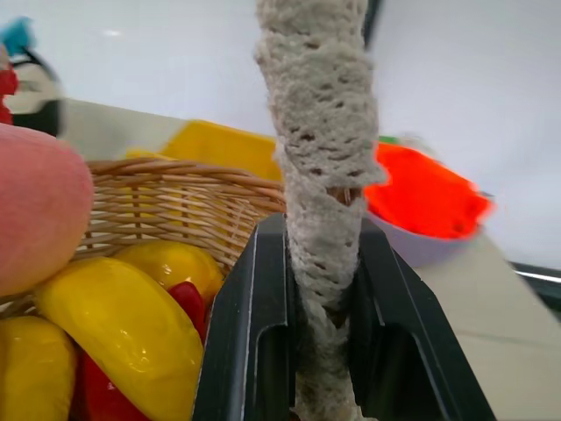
Which one is more distant from the lens: the cloth-wrapped handle at (321, 175) or pixel (60, 317)? -> pixel (60, 317)
Pixel (310, 203) to the cloth-wrapped handle at (321, 175), how far? -> 0.005 m
Does pixel (53, 184) sit beyond the 0.24 m mark from the camera? -> no
Compute the norm of the vector from pixel (429, 317) to pixel (39, 96). -> 0.424 m
Could you tell me how far apart pixel (53, 184) and pixel (377, 174) really are? -> 0.137 m
So how far away from us is pixel (429, 317) in this picture? -> 0.058 m
Give me the depth of pixel (39, 96). -> 0.353 m
